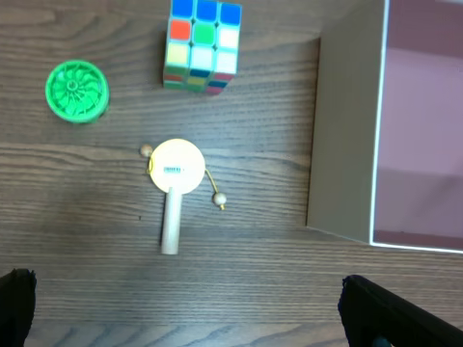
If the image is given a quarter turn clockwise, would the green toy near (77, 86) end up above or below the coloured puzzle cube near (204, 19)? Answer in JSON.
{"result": "above"}

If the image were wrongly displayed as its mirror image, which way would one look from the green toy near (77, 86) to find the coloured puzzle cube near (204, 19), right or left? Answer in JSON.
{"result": "left"}

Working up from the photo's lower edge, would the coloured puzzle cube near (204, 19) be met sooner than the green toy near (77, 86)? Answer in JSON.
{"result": "no"}

